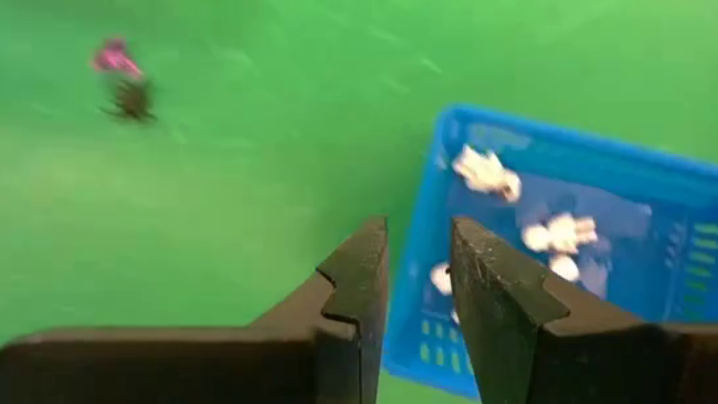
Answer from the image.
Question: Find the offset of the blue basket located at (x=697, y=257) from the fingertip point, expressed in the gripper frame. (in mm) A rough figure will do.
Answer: 142 to the right; 59 down; 84 forward

